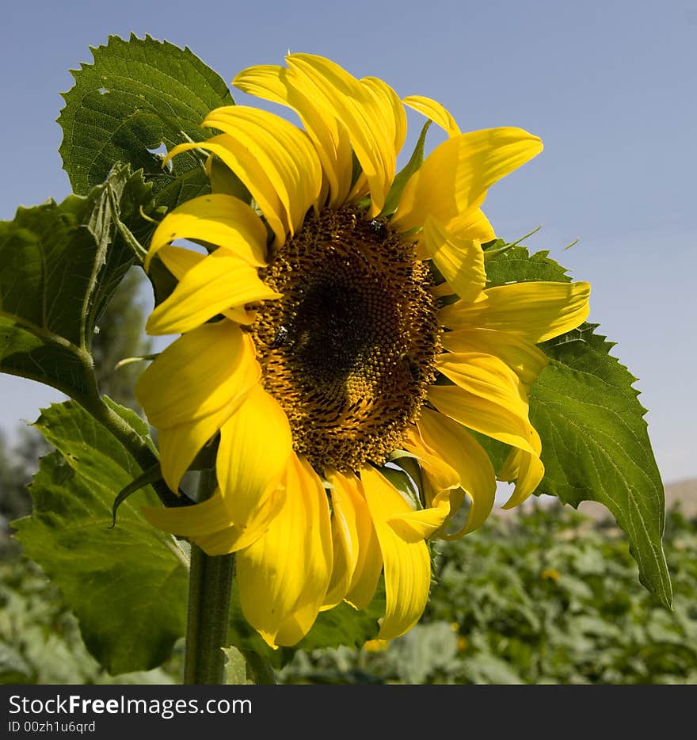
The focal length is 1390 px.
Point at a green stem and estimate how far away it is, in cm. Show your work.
Pixel: (207, 610)
Endpoints: (203, 684), (211, 472)
Apparent size = sqrt((211 - 203)^2 + (684 - 472)^2) = 212 px
Real size: about 9.7 cm
Distance = focal length * real size / apparent size = 1390 * 9.7 / 212 = 63.6 cm
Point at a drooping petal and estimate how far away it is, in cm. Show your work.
Pixel: (289, 562)
Endpoints: (270, 644), (308, 465)
Apparent size = sqrt((308 - 270)^2 + (644 - 465)^2) = 183 px
Real size: about 7.7 cm
Distance = focal length * real size / apparent size = 1390 * 7.7 / 183 = 58.5 cm
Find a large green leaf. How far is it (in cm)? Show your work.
Pixel: (594, 429)
Endpoints: (518, 248), (667, 603)
Apparent size = sqrt((667 - 518)^2 + (603 - 248)^2) = 385 px
Real size: about 19.3 cm
Distance = focal length * real size / apparent size = 1390 * 19.3 / 385 = 69.7 cm
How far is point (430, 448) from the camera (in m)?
0.661
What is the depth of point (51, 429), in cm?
72.5
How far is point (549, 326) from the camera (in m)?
0.646
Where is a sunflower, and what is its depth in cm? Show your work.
Pixel: (342, 343)
Endpoints: (291, 644), (354, 78)
Apparent size = sqrt((354 - 291)^2 + (644 - 78)^2) = 569 px
Real size: about 25.3 cm
Distance = focal length * real size / apparent size = 1390 * 25.3 / 569 = 61.8 cm
